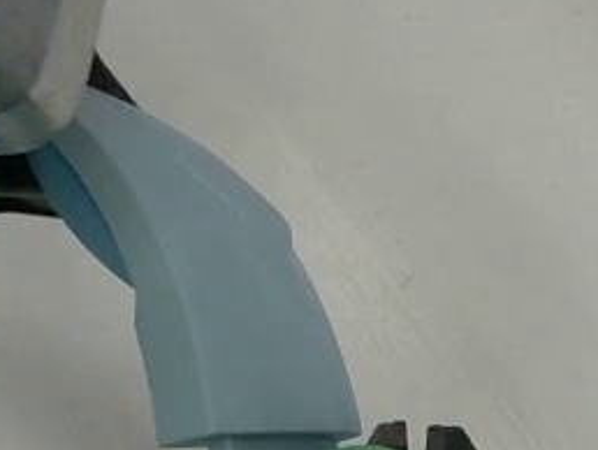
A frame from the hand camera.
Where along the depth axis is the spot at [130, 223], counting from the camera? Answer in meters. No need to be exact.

It's roughly 0.15m from the lens.

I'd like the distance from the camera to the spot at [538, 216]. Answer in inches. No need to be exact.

It's 17in away.

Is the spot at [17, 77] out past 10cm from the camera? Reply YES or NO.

NO

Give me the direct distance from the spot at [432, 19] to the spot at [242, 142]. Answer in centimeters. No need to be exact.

~12cm

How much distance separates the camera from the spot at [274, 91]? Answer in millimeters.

It's 472mm away.

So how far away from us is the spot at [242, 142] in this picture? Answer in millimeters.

About 464mm from the camera.

